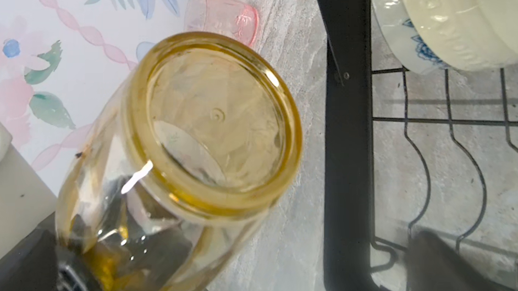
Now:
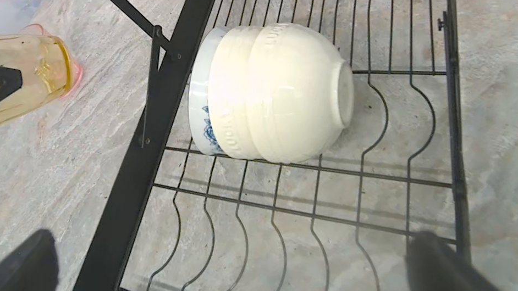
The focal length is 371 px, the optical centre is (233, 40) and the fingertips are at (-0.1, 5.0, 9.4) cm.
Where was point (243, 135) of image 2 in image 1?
[486, 42]
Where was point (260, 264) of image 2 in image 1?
out of view
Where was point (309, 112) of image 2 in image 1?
out of view
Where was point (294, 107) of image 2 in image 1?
out of view
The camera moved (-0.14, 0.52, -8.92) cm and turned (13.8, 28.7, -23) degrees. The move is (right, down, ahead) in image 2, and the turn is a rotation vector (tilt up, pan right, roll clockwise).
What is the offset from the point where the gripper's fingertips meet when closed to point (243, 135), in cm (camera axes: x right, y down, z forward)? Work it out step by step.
Same point in image 1: (486, 42)
Lens distortion: small, but non-square pixels can throw off triangulation
Estimated depth ≈ 29.5 cm
Right of the camera ≈ 0.9 cm
Down from the camera ≈ 7.1 cm
From the fingertips = (right, down, depth) − fingertips = (0.9, 7.1, 29.5) − (-0.1, 5.0, 9.4) = (1.0, 2.1, 20.1) cm
Between the fingers? no
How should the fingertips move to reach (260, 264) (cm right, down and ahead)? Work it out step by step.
Same point in image 1: out of view, so can't triangulate
Estimated depth ≈ 32.3 cm
Right of the camera ≈ 2.5 cm
Down from the camera ≈ 18.3 cm
From the fingertips = (right, down, depth) − fingertips = (2.5, 18.3, 32.3) − (-0.1, 5.0, 9.4) = (2.6, 13.3, 22.9) cm
Between the fingers? no
